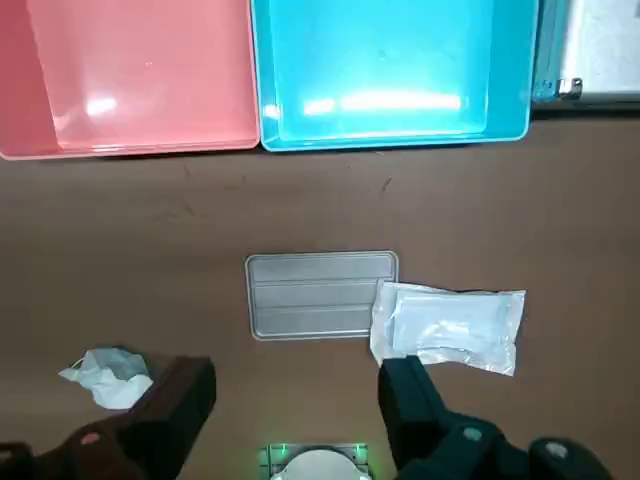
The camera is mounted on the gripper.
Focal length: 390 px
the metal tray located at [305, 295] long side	203 millimeters.
